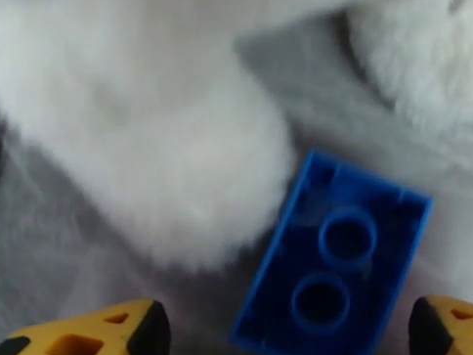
Input: If only the left half of the picture were blacked out, would the blue brick seen at (333, 266) be mostly blacked out too?
Output: no
Input: Would the blue brick seen at (333, 266) survive a crop that discards the left half of the image?
Output: yes
